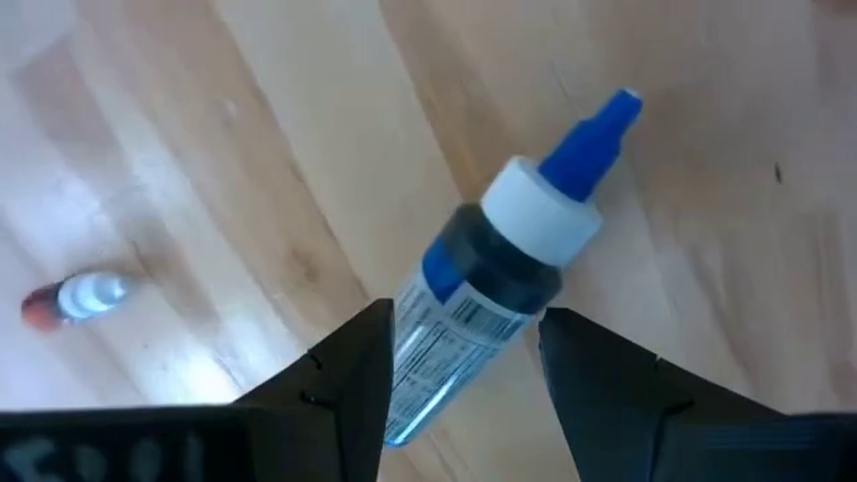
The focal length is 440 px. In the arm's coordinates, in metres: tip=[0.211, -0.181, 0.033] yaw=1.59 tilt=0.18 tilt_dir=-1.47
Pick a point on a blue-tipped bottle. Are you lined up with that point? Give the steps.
Blue-tipped bottle: at (537, 213)
Going straight down, the gripper lands at: (472, 318)
Error right in the image ≈ 0.015 m
Error up in the image ≈ 0.029 m
Image right, in the arm's axes = (cos(yaw), sin(yaw)) = (cos(1.59), sin(1.59)) = (-0.019, 1.000)
Image up, in the arm's axes = (-sin(yaw), cos(yaw)) = (-1.000, -0.019)
Move = error right × image right + error up × image up = 0.015 × (-0.019, 1.000) + 0.029 × (-1.000, -0.019) = (-0.029, 0.014) m
Target = tip + move = (0.211, -0.181) + (-0.029, 0.014) = (0.182, -0.167) m
Distance to move = √((-0.029)² + 0.014²) = 0.032 m
Lined up (within 0.02 m)? 0.032 ≥ 0.02, so no
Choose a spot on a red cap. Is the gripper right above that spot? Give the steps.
Red cap: at (42, 309)
Going straight down, the gripper lands at: (472, 318)
Error right in the image ≈ -0.174 m
Error up in the image ≈ -0.027 m (as if seen from straight overhead; perspective puts the point's pixel above the landing spot)
Image right, in the arm's axes = (cos(yaw), sin(yaw)) = (cos(1.59), sin(1.59)) = (-0.019, 1.000)
Image up, in the arm's axes = (-sin(yaw), cos(yaw)) = (-1.000, -0.019)
Move = error right × image right + error up × image up = -0.174 × (-0.019, 1.000) + (-0.027) × (-1.000, -0.019) = (0.030, -0.173) m
Target = tip + move = (0.211, -0.181) + (0.030, -0.173) = (0.241, -0.354) m
Distance to move = √(0.030² + (-0.173)²) = 0.176 m
Lined up (within 0.02 m)? 0.176 ≥ 0.02, so no
